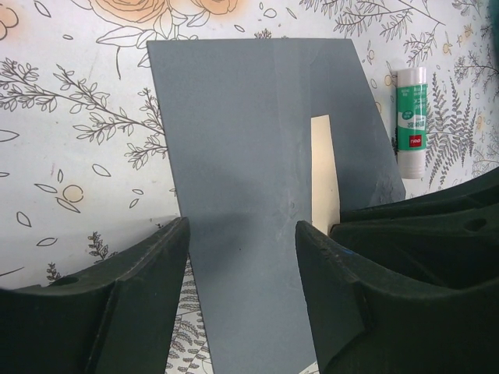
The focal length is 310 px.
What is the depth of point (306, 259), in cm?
12.3
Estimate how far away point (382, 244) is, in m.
0.18
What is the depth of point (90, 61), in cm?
12.0
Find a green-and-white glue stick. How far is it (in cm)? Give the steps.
Location: (411, 79)
Edges: (412, 68), (412, 178)
Span in pixels = 178 - 68 = 110 px
Physical span ~ 8.1 cm
Depth = focal length * physical span / span in pixels = 310 * 8.1 / 110 = 22.8 cm
